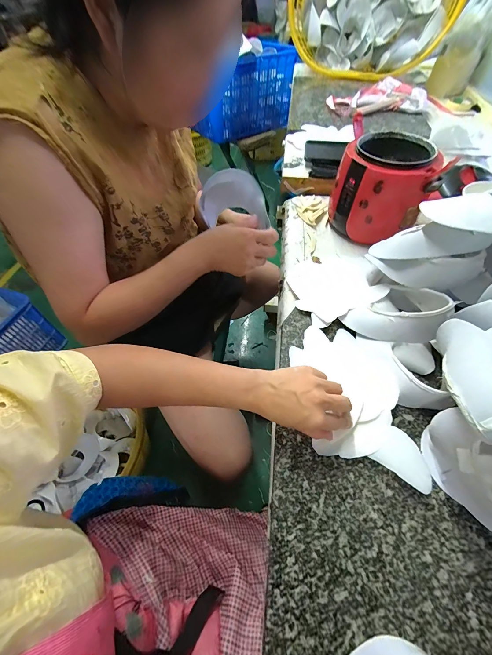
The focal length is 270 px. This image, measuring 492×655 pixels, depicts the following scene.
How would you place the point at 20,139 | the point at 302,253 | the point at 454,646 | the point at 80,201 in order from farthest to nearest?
the point at 302,253
the point at 80,201
the point at 20,139
the point at 454,646

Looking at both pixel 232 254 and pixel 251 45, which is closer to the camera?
pixel 232 254

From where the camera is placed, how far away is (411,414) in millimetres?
355

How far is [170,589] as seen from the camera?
0.37 metres

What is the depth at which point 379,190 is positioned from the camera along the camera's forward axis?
495 millimetres

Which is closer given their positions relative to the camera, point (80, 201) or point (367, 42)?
point (80, 201)

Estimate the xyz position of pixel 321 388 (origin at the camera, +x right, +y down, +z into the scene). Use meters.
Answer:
(0.081, 0.065, 0.286)

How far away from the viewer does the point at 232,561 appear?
0.40 metres

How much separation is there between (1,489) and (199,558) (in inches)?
13.18

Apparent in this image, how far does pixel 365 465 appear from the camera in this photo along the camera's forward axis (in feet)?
1.05

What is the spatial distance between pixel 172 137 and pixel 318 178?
398mm

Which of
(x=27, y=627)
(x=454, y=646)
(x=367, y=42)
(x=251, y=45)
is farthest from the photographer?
(x=251, y=45)

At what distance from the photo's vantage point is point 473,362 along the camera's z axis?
221 millimetres

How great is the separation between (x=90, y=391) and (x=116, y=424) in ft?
3.09

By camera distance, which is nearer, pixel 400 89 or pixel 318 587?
pixel 318 587

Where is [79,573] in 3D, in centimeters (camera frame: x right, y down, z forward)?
(-13.7, 20.3, 22.1)

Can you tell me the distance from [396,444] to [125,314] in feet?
1.42

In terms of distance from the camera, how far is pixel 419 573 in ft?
0.87

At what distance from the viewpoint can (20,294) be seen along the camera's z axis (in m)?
1.21

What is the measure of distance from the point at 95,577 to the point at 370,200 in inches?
25.76

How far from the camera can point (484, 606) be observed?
0.25 m

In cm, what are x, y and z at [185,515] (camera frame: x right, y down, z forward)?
(-9.8, 30.8, 43.8)

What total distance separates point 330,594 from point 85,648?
0.687ft
